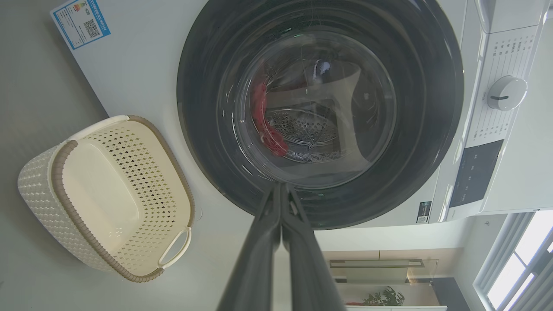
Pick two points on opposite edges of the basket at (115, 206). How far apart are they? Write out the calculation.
Actual size ≈ 26.5 cm
Endpoints: (74, 134), (156, 277)
Apparent size = √((156 - 74)² + (277 - 134)²) = 165 px
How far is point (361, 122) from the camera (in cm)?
40.6
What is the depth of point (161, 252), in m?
0.413
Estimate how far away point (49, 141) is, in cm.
35.4
